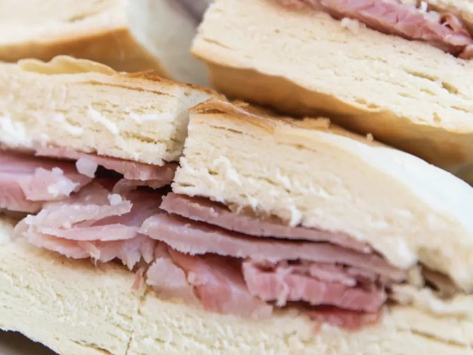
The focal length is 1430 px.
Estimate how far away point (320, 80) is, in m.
0.277
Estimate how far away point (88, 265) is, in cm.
28.1
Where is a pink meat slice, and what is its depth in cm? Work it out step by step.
Position in the image: (261, 247)
Edges: (142, 228), (404, 273)
Span in pixels = √((404 - 142)² + (273 - 228)²) = 266 px
True span ≈ 5.1 cm
Depth = focal length · true span / span in pixels = 1430 · 5.1 / 266 = 27.4 cm
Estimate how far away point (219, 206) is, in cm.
27.5
